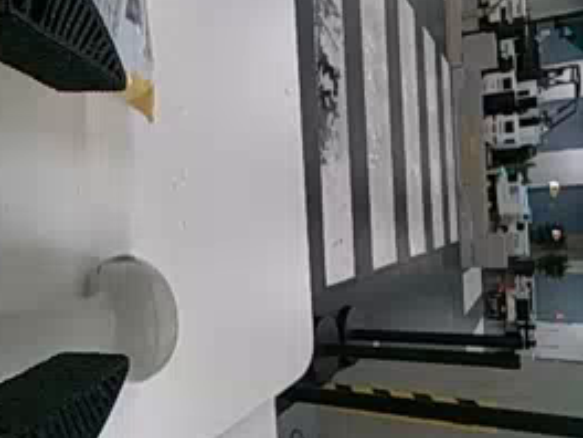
[INFO] the surface at (164, 142) distance from viewpoint: 0.36 m.
[INFO] front-most of the surface at (308, 109), the surface at (564, 277): The surface at (308, 109).
[INFO] the surface at (433, 436) camera depth: 2.01 m.
[INFO] the surface at (564, 277) to the surface at (164, 142) straight line: 13.87 m.
[INFO] the surface at (221, 175) z-depth: 0.42 m.
[INFO] the surface at (369, 58) depth value: 3.20 m.
